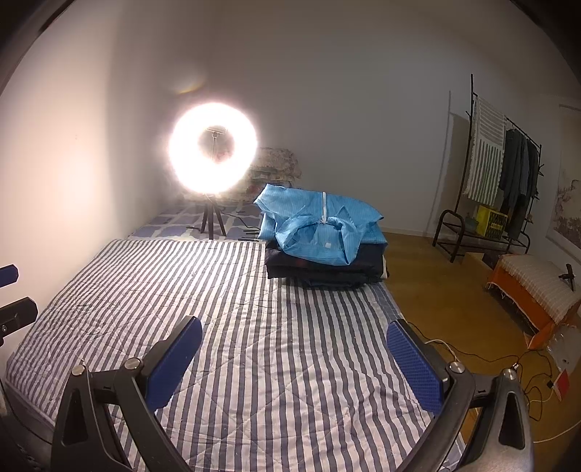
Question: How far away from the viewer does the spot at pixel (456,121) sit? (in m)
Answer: around 1.654 metres

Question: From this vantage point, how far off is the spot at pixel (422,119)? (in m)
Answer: around 1.664 metres

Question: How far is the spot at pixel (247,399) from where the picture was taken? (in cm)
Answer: around 29.9 centimetres

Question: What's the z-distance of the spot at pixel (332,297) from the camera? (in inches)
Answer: around 22.1 inches

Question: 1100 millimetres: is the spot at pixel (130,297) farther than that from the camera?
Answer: no

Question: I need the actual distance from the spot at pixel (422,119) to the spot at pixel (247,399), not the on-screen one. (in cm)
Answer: around 244.1 centimetres

